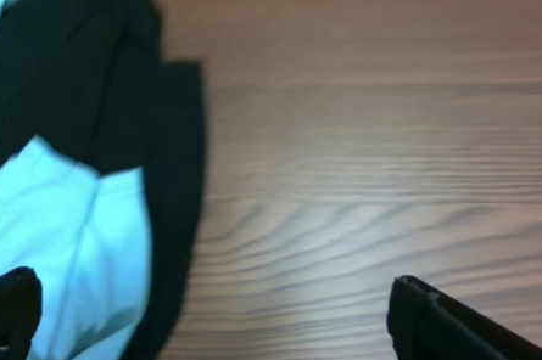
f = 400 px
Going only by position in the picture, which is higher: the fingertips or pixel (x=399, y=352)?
In the picture, the fingertips appear higher than pixel (x=399, y=352).
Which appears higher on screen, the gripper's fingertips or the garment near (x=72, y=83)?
The garment near (x=72, y=83) is higher in the picture.
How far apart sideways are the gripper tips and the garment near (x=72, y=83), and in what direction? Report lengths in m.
It's 0.107 metres to the left.
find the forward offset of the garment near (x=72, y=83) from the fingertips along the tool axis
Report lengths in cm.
21.2 centimetres.
